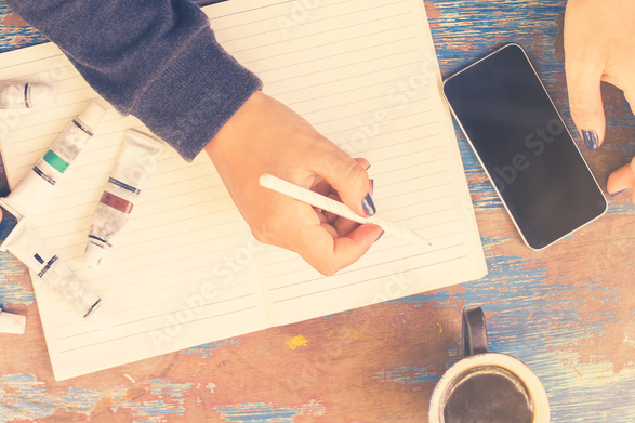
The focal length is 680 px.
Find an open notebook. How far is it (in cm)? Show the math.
Pixel: (193, 211)
Edges: (37, 289), (439, 86)
Apparent span = sqrt((439 - 37)**2 + (289 - 86)**2) = 450 px
Real span ~ 31.1 cm
Distance = focal length * real span / apparent span = 680 * 31.1 / 450 = 47.0 cm
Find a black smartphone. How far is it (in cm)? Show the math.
Pixel: (525, 147)
Edges: (477, 61), (570, 232)
Apparent span = sqrt((570 - 477)**2 + (232 - 61)**2) = 195 px
Real span ~ 13.4 cm
Distance = focal length * real span / apparent span = 680 * 13.4 / 195 = 46.7 cm
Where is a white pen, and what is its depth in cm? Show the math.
Pixel: (338, 208)
Edges: (262, 177), (431, 245)
Apparent span = sqrt((431 - 262)**2 + (245 - 177)**2) = 182 px
Real span ~ 10.9 cm
Distance = focal length * real span / apparent span = 680 * 10.9 / 182 = 40.7 cm
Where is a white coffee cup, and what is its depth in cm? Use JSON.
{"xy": [488, 408], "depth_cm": 43.0}
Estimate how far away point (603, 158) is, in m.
0.474
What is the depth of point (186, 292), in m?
0.463
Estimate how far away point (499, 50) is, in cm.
47.5
